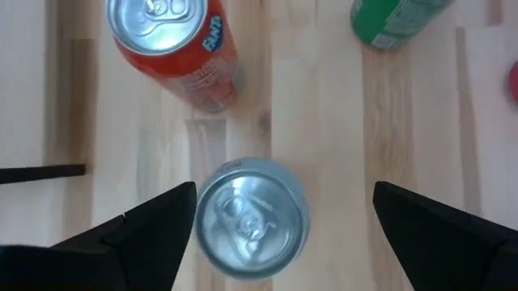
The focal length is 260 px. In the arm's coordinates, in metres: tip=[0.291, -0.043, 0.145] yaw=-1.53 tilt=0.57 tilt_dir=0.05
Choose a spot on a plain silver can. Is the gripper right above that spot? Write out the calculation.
Plain silver can: at (252, 216)
Going straight down, the gripper lands at: (283, 195)
Offset right in the picture ≈ -0.014 m
Offset up in the picture ≈ -0.008 m
Picture right, in the arm's axes = (cos(yaw), sin(yaw)) = (cos(-1.53), sin(-1.53)) = (0.041, -0.999)
Picture up, in the arm's axes = (-sin(yaw), cos(yaw)) = (0.999, 0.041)
Move = offset right * picture right + offset up * picture up = -0.014 * (0.041, -0.999) + (-0.008) * (0.999, 0.041) = (-0.009, 0.014) m
New position = tip + move = (0.291, -0.043) + (-0.009, 0.014) = (0.282, -0.029) m
Distance to move = sqrt((-0.009)^2 + 0.014^2) = 0.017 m
Lined up (within 0.02 m)? 0.017 < 0.02, so yes
